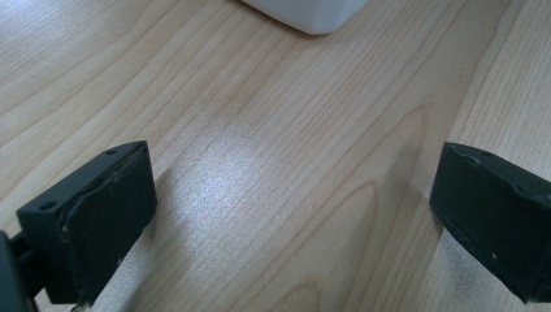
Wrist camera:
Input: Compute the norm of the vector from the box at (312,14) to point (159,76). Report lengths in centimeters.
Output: 6.7
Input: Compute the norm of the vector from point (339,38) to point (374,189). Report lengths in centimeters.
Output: 7.1
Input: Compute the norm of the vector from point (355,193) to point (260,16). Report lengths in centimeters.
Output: 9.2
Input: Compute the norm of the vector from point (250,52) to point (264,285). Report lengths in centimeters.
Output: 9.3
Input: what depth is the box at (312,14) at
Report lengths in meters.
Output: 0.111
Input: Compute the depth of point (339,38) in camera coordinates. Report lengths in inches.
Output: 5.0
